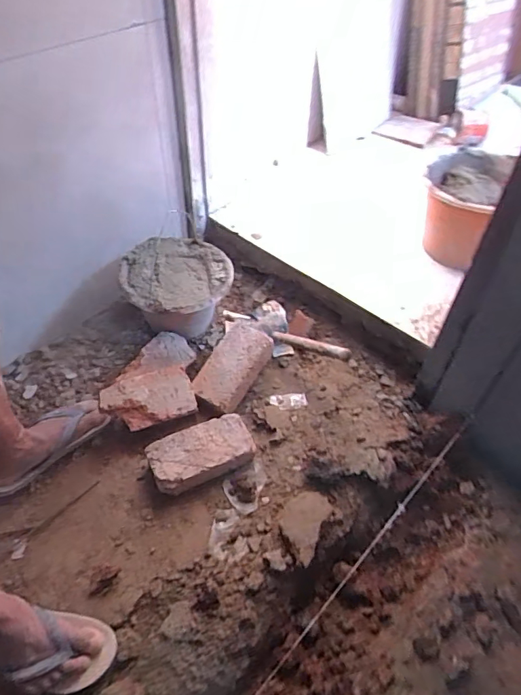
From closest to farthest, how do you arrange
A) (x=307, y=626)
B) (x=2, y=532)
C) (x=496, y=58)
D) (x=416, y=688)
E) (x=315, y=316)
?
(x=416, y=688), (x=307, y=626), (x=2, y=532), (x=315, y=316), (x=496, y=58)

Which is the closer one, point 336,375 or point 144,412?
point 144,412

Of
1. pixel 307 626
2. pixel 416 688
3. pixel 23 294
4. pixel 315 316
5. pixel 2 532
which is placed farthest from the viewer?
pixel 315 316

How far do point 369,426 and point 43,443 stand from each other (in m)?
0.652

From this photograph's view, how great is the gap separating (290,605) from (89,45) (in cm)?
107.9

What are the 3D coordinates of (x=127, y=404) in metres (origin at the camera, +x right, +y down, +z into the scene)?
(-0.265, 0.113, 0.970)

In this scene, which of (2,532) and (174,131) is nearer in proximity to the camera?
(2,532)

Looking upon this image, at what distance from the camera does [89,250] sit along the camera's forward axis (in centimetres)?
115.6

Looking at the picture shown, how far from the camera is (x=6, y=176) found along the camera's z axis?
3.066 ft

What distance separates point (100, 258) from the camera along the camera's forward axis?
1.191m

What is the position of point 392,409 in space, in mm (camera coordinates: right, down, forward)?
(284, 134, 1049)

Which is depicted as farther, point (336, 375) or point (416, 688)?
point (336, 375)

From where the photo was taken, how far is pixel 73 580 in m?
0.809

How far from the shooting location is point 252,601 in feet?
2.551

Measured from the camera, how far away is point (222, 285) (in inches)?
43.65

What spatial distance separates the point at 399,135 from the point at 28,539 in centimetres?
161.4

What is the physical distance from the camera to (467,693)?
718mm

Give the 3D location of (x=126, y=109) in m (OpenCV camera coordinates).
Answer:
(-0.284, -0.504, 1.034)

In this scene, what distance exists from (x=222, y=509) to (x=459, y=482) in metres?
0.484

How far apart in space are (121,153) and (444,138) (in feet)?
3.514

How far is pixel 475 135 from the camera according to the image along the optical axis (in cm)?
149.1

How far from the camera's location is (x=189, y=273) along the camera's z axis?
1135 mm

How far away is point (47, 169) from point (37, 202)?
0.230 ft
